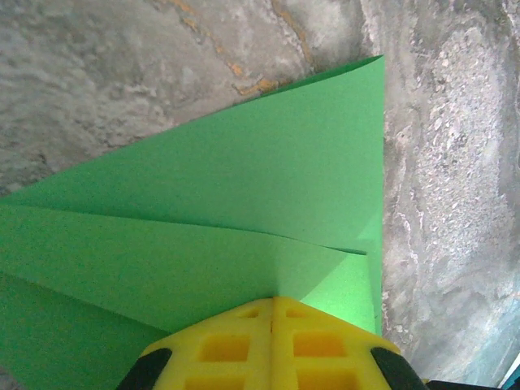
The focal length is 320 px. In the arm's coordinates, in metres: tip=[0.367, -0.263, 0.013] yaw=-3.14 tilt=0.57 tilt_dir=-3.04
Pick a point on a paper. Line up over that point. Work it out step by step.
Paper: at (244, 179)
Where the gripper would land: (268, 315)
Gap right in the image ≈ -0.008 m
Gap up in the image ≈ 0.045 m
Image right, in the arm's axes = (cos(yaw), sin(yaw)) = (cos(-3.14), sin(-3.14)) = (-1.000, -0.002)
Image up, in the arm's axes = (-sin(yaw), cos(yaw)) = (0.002, -1.000)
Move = gap right × image right + gap up × image up = -0.008 × (-1.000, -0.002) + 0.045 × (0.002, -1.000) = (0.008, -0.045) m
New position = tip + move = (0.367, -0.263) + (0.008, -0.045) = (0.375, -0.308) m
Length of the move = √(0.008² + (-0.045)²) = 0.046 m
Already lined up (within 0.02 m)? 0.046 ≥ 0.02, so no
